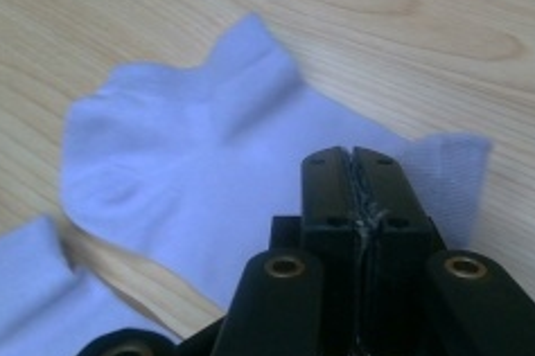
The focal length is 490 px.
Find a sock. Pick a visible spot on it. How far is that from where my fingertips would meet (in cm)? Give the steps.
Where the fingertips would meet: pixel (336, 197), depth ~ 11.2 cm
Sock: pixel (190, 140), depth ~ 18.0 cm
Ahead = object depth - fingertip depth = 18.0 - 11.2 = 6.8 cm
Right of the fingertips ~ -4.8 cm
Down from the fingertips ~ -1.7 cm
Total distance = sqrt(ahead**2 + right**2 + down**2) = sqrt(6.8**2 + (-4.8)**2 + (-1.7)**2) = 8.5 cm
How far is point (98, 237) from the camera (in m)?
0.177
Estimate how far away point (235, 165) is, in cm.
17.5
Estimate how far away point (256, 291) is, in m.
0.067
